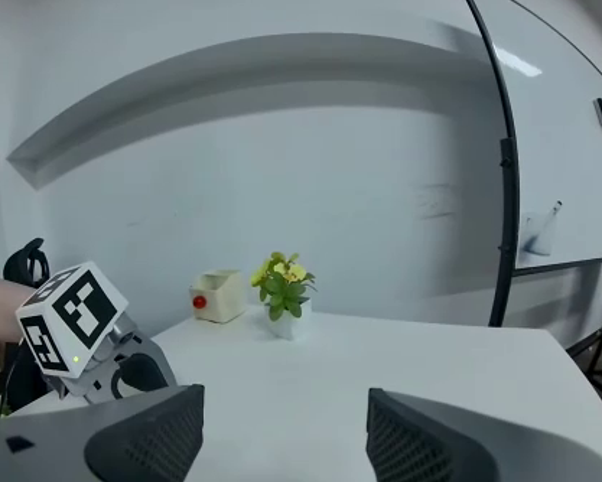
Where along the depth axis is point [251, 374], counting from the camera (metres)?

0.280 metres from the camera.

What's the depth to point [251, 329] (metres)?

Close to 0.426 metres.

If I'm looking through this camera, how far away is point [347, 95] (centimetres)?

About 67.0 centimetres from the camera.

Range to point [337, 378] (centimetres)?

The camera is 26.0 centimetres from point [337, 378].

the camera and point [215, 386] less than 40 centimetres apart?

Yes.

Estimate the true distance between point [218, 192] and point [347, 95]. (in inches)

20.5 inches or so.

